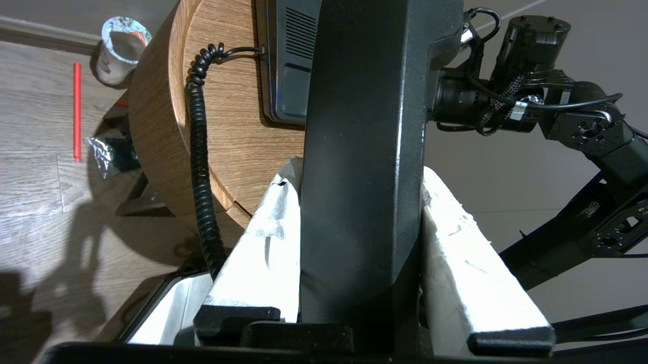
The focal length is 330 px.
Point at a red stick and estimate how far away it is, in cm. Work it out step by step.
Position in the image: (77, 64)
Edge pixels: (77, 62), (77, 160)
Span in the image = 160 - 62 = 98 px
Physical span ~ 23.5 cm
Depth = focal length * physical span / span in the image = 330 * 23.5 / 98 = 79.1 cm
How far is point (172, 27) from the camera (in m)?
0.314
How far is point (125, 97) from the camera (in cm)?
81.4
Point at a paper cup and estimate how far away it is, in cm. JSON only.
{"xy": [127, 37], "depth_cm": 67.5}
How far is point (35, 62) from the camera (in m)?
0.707
